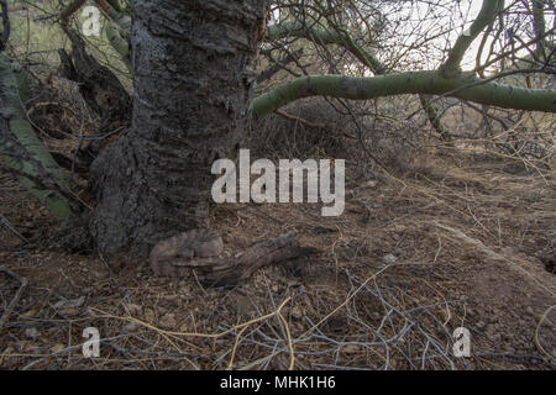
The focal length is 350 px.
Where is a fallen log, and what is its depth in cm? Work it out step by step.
Location: (219, 261)
Endpoints: (150, 261), (316, 251)
Apparent span = sqrt((316 - 150)**2 + (261 - 251)**2) = 166 px
Actual span ~ 46.0 cm
Depth = focal length * actual span / apparent span = 350 * 46.0 / 166 = 97.0 cm
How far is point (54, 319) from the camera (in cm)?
82.7
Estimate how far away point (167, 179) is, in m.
0.956
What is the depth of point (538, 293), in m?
0.971
